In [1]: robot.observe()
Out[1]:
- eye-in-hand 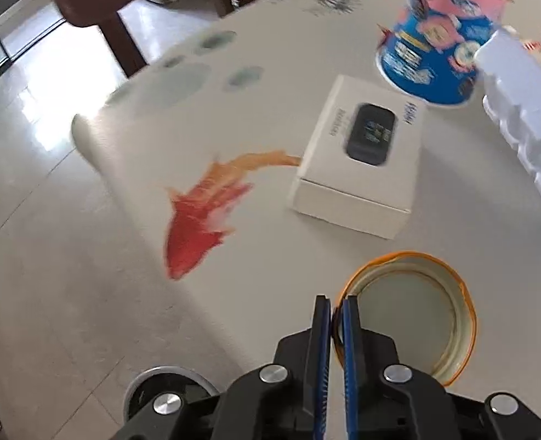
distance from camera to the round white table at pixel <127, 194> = 22.6 centimeters.
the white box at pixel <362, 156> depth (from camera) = 18.5 centimeters.
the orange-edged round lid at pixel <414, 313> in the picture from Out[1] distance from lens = 12.9 centimeters.
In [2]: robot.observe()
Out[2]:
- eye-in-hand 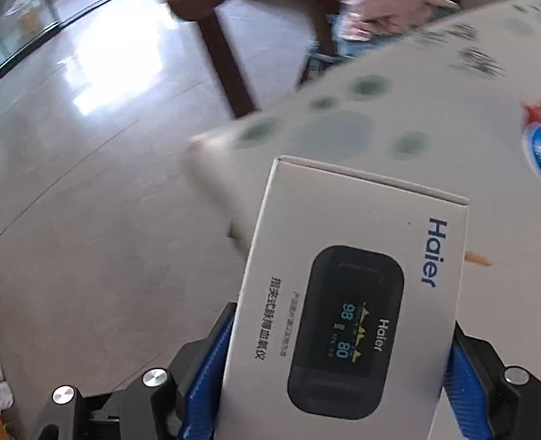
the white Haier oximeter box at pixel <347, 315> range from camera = 8.3 centimeters.
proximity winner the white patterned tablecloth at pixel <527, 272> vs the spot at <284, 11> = The white patterned tablecloth at pixel <527, 272>.
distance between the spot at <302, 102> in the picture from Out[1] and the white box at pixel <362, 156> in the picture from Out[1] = 8.9 centimeters.
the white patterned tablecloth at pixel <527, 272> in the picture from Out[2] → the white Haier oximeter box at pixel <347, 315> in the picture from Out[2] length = 20.0 centimeters.
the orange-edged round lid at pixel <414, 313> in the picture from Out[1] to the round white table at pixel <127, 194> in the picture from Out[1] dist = 19.8 centimeters.
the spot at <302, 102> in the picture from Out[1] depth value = 25.0 centimeters.
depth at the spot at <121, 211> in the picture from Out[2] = 102.9 centimeters.
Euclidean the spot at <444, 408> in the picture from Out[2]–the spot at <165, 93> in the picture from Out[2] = 133.7 centimeters.
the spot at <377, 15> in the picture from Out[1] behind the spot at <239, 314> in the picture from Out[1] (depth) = 11.8 centimeters.
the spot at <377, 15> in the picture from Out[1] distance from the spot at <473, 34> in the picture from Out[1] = 15.5 centimeters.
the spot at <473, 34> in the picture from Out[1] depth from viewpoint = 18.3 centimeters.
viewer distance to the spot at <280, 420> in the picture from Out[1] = 7.0 centimeters.
